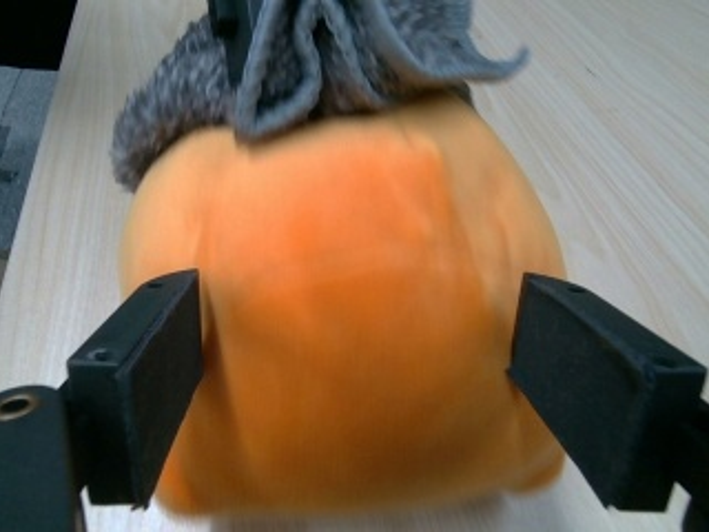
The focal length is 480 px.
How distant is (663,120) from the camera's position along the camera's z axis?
0.307 m

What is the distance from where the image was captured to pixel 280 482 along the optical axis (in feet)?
0.314

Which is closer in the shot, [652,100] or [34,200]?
[34,200]

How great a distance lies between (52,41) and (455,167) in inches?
55.07

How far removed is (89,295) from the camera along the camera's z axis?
0.185 metres

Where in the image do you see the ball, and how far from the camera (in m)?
[340, 253], 0.086 m

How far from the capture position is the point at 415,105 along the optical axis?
4.30 inches

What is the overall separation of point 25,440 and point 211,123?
0.307 ft

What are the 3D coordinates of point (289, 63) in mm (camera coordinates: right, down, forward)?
(-13, -40, 93)

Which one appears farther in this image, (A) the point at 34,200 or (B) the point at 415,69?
(A) the point at 34,200

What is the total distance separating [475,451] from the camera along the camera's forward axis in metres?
0.102

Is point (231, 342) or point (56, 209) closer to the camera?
point (231, 342)

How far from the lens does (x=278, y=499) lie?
0.320ft

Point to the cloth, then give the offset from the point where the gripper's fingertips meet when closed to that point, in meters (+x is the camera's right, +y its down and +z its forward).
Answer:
(329, 54), offset (-0.004, -0.050, -0.014)

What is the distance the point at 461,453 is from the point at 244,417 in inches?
1.77

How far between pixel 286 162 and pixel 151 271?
38mm

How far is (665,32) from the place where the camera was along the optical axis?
38.9cm

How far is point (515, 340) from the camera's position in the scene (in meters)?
0.099

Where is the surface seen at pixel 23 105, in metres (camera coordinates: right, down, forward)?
(-0.970, -0.471, 1.317)
